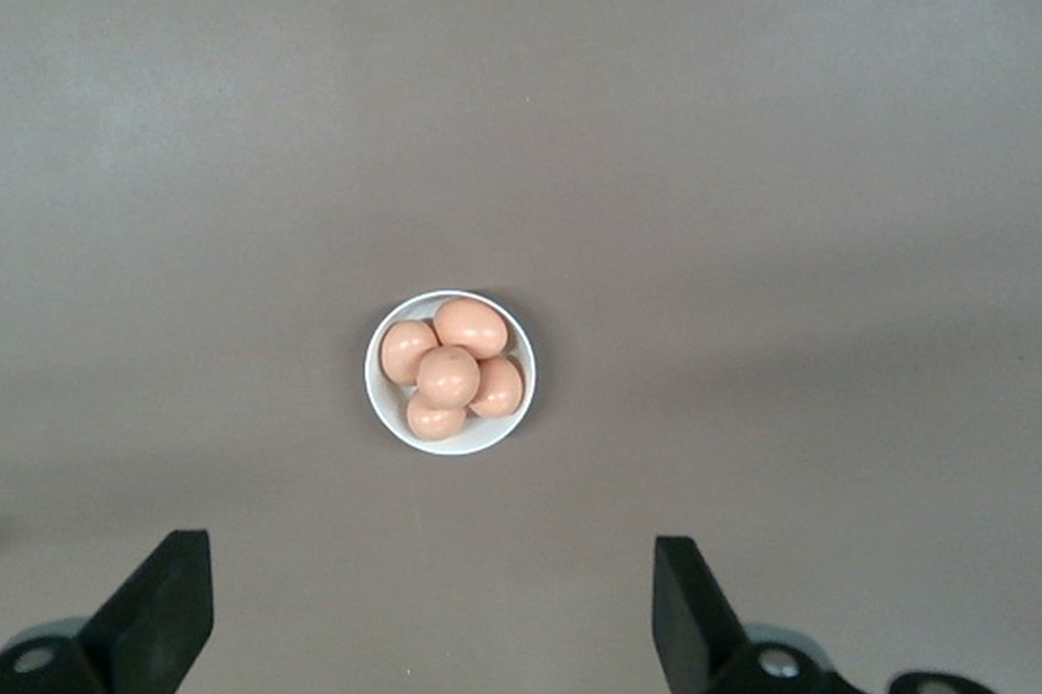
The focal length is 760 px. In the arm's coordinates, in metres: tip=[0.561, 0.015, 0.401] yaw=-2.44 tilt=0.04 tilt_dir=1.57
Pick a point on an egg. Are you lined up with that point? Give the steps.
Egg: pixel (447, 377)
Spot straight below the gripper: (483, 279)
Gap right in the image ~ -0.022 m
Gap up in the image ~ -0.056 m
Image right, in the arm's axes = (cos(yaw), sin(yaw)) = (cos(-2.44), sin(-2.44)) = (-0.764, -0.645)
Image up, in the arm's axes = (-sin(yaw), cos(yaw)) = (0.645, -0.764)
Move = gap right * image right + gap up * image up = -0.022 * (-0.764, -0.645) + (-0.056) * (0.645, -0.764) = (-0.019, 0.057) m
Goal = tip + move = (0.561, 0.015) + (-0.019, 0.057) = (0.542, 0.072) m
Distance to move = sqrt((-0.019)**2 + 0.057**2) = 0.060 m
Lined up (within 0.02 m)? 0.060 >= 0.02, so no
